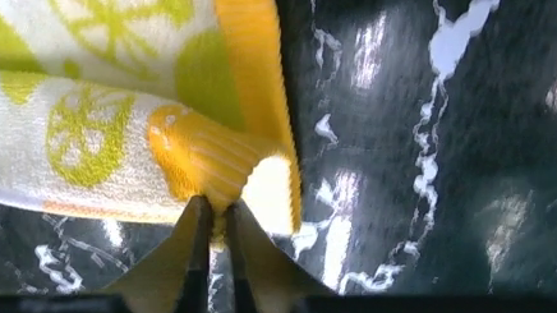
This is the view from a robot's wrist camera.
Question: Approach-axis distance from fingertips to the towel at pixel (78, 87), please. Reply in plain English.
Answer: Approximately 50 millimetres.

Question: Where does the towel at pixel (78, 87) sit laterally compared with the fingertips? Reply in plain English.
Answer: Roughly 50 millimetres left.

